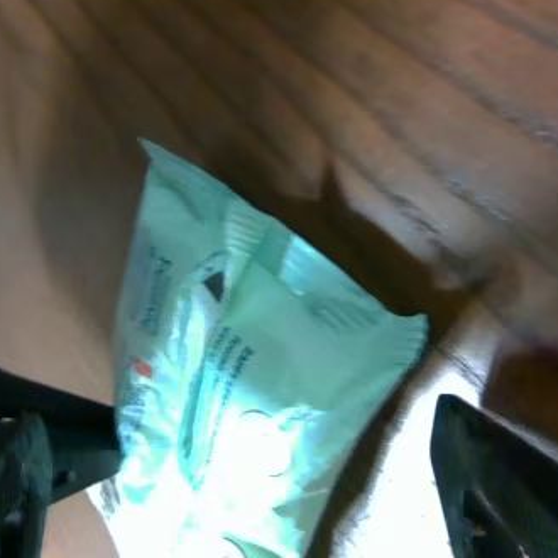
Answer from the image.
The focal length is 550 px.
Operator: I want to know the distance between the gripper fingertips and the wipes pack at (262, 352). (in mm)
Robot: 25 mm.
